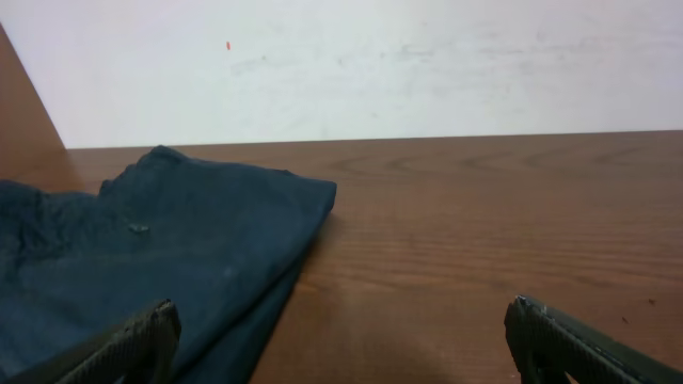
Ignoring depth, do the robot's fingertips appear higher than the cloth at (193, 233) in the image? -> No.
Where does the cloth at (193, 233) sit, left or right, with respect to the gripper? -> Confirmed: left.
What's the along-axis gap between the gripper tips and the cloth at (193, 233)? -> Something like 179 mm.
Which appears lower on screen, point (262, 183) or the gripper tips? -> In the photo, the gripper tips appear lower than point (262, 183).
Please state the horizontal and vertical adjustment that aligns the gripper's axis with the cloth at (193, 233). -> Shift 128 mm left and 89 mm down.
